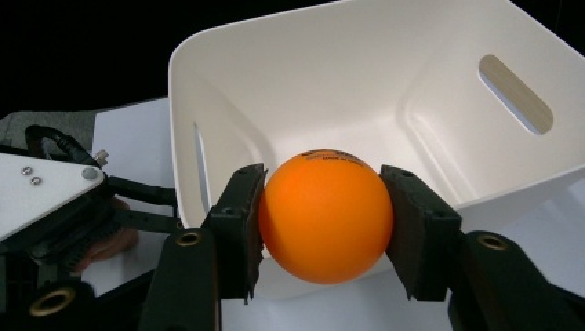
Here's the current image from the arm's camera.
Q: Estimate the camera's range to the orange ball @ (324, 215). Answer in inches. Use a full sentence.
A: The range from the camera to the orange ball @ (324, 215) is 2.7 in.
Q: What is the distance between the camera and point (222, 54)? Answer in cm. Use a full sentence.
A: Along the camera's viewing axis, point (222, 54) is 24.1 cm out.
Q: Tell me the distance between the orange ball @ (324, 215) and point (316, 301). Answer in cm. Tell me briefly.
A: Straight-line distance, the orange ball @ (324, 215) to point (316, 301): 21.8 cm.
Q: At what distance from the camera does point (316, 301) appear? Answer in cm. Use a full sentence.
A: The z-distance from the camera to point (316, 301) is 25.8 cm.
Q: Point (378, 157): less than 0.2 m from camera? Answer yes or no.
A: No
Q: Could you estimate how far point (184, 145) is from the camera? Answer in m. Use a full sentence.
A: The depth of point (184, 145) is 0.182 m.
